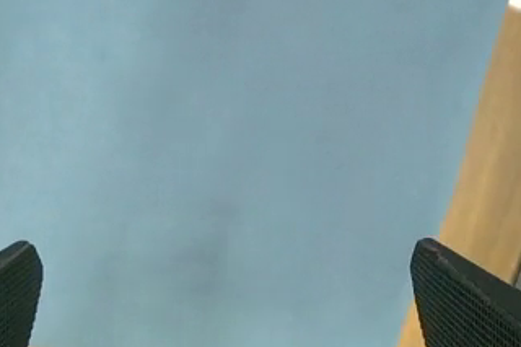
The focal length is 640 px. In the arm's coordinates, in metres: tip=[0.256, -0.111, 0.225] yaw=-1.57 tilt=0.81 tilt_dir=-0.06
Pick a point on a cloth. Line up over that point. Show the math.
Cloth: at (181, 80)
Where the gripper would land: (213, 188)
Gap right in the picture ≈ -0.016 m
Gap up in the picture ≈ 0.056 m
Picture right, in the arm's axes = (cos(yaw), sin(yaw)) = (cos(-1.57), sin(-1.57)) = (0.001, -1.000)
Picture up, in the arm's axes = (-sin(yaw), cos(yaw)) = (1.000, 0.001)
Move = gap right × picture right + gap up × picture up = -0.016 × (0.001, -1.000) + 0.056 × (1.000, 0.001) = (0.056, 0.016) m
Goal = tip + move = (0.256, -0.111) + (0.056, 0.016) = (0.312, -0.095) m
Distance to move = √(0.056² + 0.016²) = 0.058 m
Lined up to begin with (within 0.02 m)? 0.058 ≥ 0.02, so no
